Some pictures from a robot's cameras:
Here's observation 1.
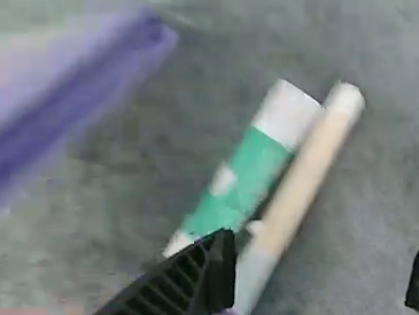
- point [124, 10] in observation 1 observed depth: 253 mm
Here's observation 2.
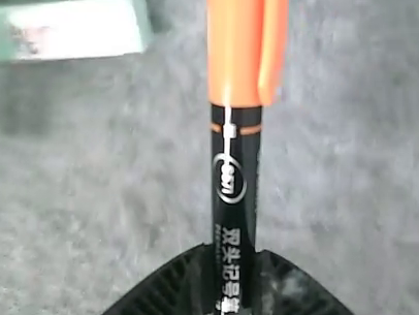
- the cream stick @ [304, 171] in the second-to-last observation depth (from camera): 193 mm
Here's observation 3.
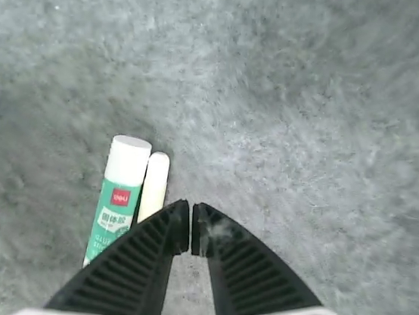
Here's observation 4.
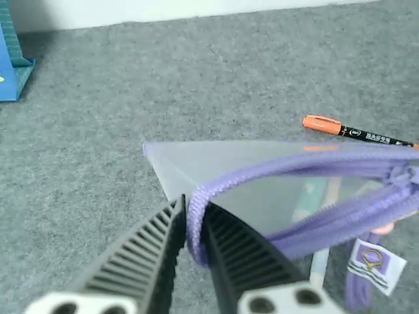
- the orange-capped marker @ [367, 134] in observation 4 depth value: 322 mm
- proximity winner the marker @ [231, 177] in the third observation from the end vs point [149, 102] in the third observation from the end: the marker @ [231, 177] in the third observation from the end
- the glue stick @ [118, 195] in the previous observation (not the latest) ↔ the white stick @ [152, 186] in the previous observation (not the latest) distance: 17 mm
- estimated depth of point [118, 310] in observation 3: 81 mm
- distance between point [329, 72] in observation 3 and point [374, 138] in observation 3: 40 mm
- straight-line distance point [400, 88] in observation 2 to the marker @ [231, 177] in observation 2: 78 mm
